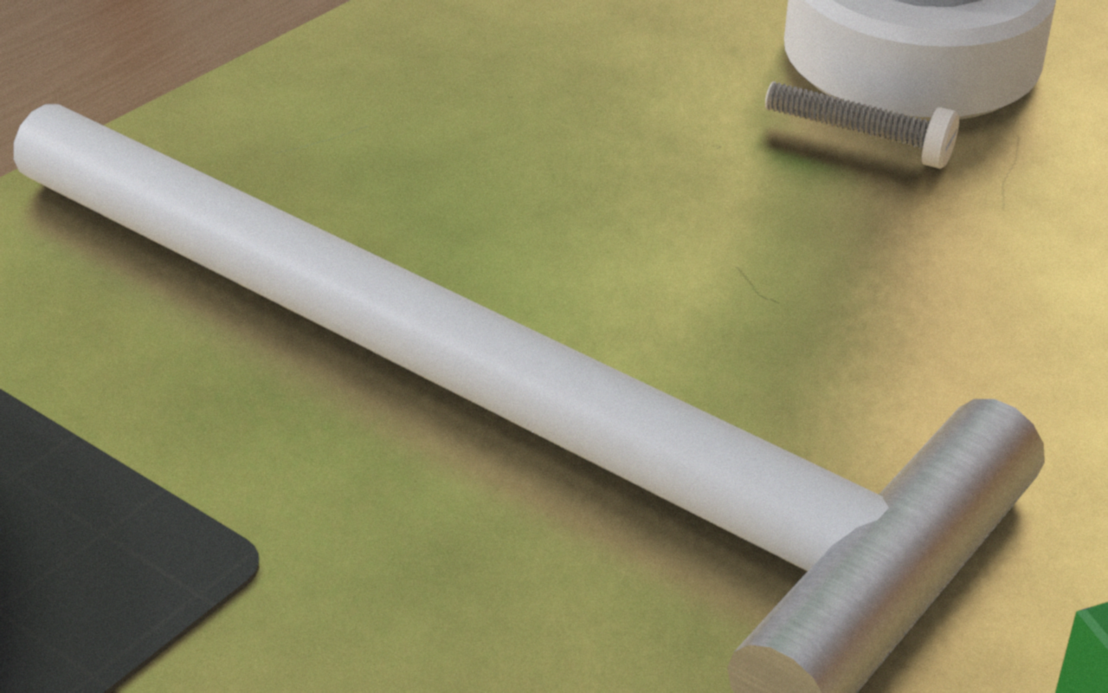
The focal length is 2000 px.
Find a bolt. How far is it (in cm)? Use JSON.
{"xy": [871, 120], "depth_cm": 65.1}
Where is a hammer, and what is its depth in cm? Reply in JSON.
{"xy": [596, 411], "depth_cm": 51.7}
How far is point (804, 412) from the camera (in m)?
0.553
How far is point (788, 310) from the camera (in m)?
0.590
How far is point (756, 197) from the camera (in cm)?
63.6
